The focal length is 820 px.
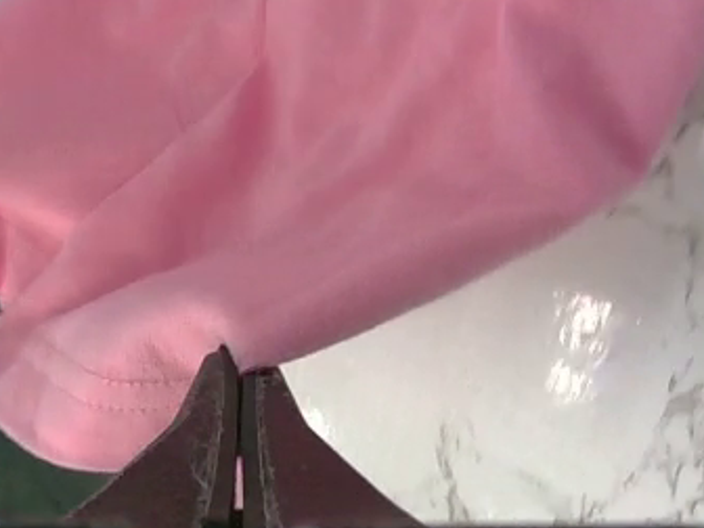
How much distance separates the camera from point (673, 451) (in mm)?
201

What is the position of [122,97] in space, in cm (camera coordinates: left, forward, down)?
(6.8, 23.6, -4.9)

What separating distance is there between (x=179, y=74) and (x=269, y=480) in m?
0.18

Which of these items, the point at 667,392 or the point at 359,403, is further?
the point at 359,403

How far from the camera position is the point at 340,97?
0.22 metres

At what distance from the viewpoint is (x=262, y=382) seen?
0.13 m

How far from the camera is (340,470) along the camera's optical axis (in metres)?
0.09

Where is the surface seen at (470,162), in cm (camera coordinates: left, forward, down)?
(-2.8, 20.0, -2.4)

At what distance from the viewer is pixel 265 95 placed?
0.23 m

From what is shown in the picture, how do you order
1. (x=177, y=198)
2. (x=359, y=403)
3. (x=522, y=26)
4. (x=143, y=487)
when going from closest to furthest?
(x=143, y=487)
(x=522, y=26)
(x=177, y=198)
(x=359, y=403)

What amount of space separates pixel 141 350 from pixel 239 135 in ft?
0.28

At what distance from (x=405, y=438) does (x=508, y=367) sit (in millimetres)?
45

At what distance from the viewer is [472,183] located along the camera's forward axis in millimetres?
198

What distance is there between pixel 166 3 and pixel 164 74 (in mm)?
22

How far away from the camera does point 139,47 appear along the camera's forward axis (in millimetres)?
240

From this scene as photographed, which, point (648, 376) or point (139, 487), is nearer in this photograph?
point (139, 487)

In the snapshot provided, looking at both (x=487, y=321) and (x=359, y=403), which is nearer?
(x=487, y=321)

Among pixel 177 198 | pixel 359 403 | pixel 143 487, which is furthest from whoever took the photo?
pixel 359 403

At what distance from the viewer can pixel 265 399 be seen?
11.7cm

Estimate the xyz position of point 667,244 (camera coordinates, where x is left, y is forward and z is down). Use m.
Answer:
(-0.070, 0.193, -0.004)

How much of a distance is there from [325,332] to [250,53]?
0.10m

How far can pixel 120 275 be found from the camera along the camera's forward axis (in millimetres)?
204

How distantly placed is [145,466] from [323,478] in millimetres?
21
